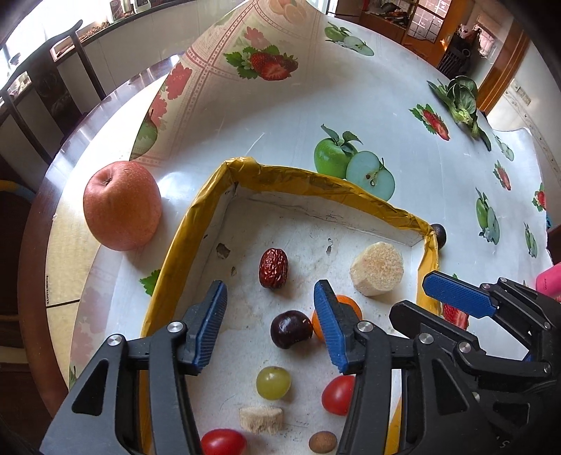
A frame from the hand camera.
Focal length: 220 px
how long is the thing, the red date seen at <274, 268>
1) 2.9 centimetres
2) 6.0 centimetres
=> 1) 2.9 centimetres
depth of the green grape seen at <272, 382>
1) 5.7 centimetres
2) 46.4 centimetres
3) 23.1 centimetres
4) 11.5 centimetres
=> 4) 11.5 centimetres
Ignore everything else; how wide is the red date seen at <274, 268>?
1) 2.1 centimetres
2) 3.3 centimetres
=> 1) 2.1 centimetres
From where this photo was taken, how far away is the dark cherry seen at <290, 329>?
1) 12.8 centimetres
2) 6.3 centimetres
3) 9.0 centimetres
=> 1) 12.8 centimetres
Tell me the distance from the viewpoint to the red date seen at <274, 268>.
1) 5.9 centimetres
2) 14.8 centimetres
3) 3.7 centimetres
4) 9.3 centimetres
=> 2) 14.8 centimetres
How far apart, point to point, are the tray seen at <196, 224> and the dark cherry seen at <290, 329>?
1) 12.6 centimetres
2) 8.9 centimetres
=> 2) 8.9 centimetres
